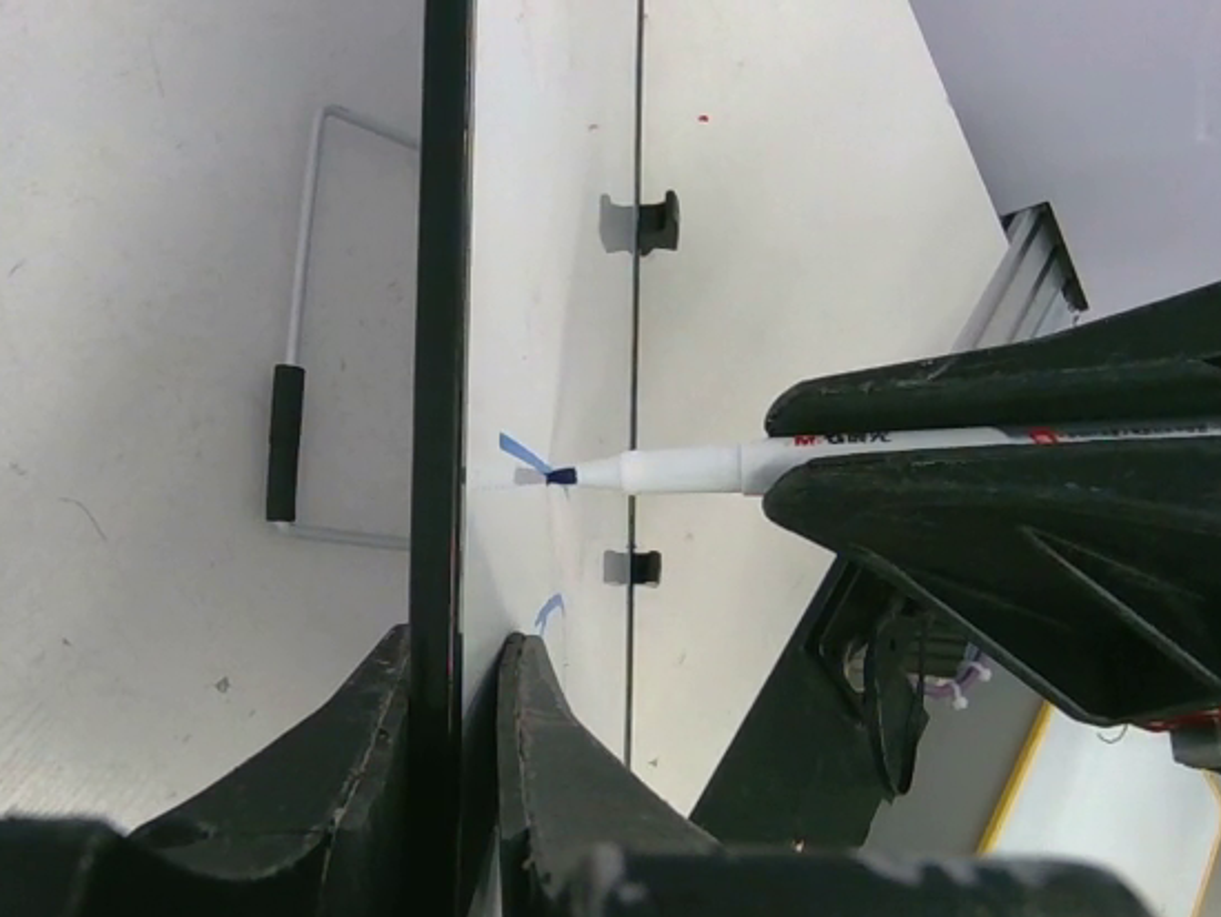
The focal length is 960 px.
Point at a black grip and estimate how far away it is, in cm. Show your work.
Position in the image: (287, 378)
Endpoints: (279, 521), (289, 366)
Size in pixels = sqrt((289 - 279)^2 + (521 - 366)^2) = 155 px
True size ≈ 5.3 cm
Distance from the camera = focal length * true size / size in pixels = 960 * 5.3 / 155 = 32.8 cm
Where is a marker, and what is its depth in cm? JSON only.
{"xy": [738, 467], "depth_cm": 16.6}
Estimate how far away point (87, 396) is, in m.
0.291
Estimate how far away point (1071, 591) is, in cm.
16.1
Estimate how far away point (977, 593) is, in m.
0.168
